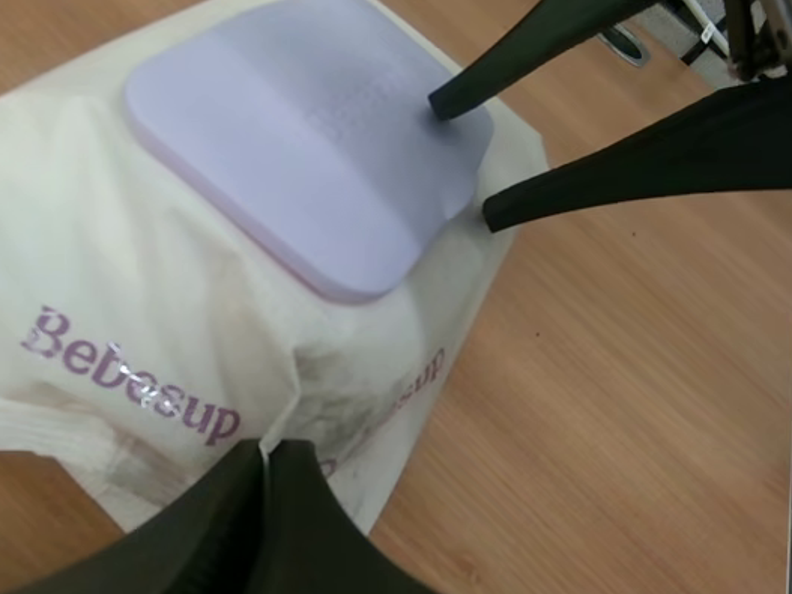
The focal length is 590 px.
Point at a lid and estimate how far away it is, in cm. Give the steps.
Pixel: (298, 149)
Edges: (205, 30), (439, 230)
Size in the image = sqrt((439 - 205)^2 + (230 - 30)^2) = 308 px
Actual size: about 7.7 cm
Distance from the camera = focal length * actual size / size in the image = 590 * 7.7 / 308 = 14.8 cm
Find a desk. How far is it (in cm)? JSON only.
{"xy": [631, 448], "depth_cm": 24.4}
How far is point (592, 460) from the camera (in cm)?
23.1
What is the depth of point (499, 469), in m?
0.209
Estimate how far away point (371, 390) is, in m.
0.132
